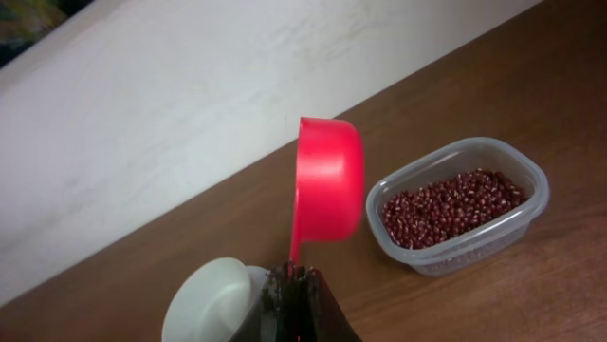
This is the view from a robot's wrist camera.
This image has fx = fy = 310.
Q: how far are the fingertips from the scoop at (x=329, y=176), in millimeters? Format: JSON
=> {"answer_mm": 36}
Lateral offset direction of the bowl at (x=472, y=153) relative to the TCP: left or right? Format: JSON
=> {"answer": "right"}
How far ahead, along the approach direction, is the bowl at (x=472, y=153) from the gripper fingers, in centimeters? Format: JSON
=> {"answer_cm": 24.9}
